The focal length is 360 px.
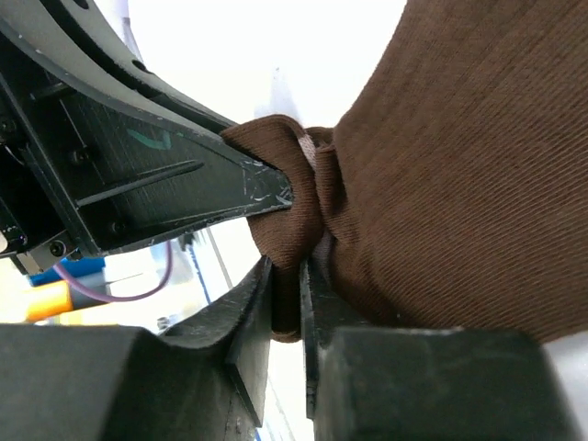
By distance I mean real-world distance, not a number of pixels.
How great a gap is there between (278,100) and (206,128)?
0.042m

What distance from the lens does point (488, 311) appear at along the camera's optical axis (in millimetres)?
83

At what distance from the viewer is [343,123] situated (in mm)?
118

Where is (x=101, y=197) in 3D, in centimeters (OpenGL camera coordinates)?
(-7.6, 0.8, -13.7)

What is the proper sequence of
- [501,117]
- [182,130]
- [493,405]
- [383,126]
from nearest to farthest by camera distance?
[493,405]
[501,117]
[383,126]
[182,130]

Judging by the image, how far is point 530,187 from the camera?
0.074 metres

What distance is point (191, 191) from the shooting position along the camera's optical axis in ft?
0.457

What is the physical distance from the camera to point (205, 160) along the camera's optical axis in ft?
0.435

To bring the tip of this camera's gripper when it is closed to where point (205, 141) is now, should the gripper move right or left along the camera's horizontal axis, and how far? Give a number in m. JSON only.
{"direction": "left", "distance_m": 0.029}

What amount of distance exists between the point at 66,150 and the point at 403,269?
0.412 ft

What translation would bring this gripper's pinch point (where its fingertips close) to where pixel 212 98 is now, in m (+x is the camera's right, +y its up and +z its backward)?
(-0.056, 0.102, -0.101)

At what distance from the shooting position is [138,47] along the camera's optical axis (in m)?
0.479

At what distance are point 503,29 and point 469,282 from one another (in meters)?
0.056

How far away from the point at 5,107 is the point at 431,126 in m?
0.136

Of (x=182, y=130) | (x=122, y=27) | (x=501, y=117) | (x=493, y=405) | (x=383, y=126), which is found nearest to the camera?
(x=493, y=405)

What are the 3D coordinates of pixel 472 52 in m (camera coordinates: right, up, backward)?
(0.038, 0.037, -0.080)

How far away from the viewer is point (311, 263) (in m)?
0.131

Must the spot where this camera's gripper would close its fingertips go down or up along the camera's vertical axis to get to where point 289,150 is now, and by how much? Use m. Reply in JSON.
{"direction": "up", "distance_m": 0.043}

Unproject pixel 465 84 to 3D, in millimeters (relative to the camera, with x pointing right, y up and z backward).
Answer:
(38, 31, -83)

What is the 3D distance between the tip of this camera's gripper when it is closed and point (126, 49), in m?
0.113

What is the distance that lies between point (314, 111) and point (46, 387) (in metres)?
0.128

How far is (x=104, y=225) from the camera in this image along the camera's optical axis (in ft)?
0.469

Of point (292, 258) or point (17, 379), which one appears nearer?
point (17, 379)

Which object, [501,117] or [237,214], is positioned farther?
[237,214]

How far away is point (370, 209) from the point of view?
10.9 centimetres

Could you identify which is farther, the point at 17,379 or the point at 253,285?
the point at 253,285
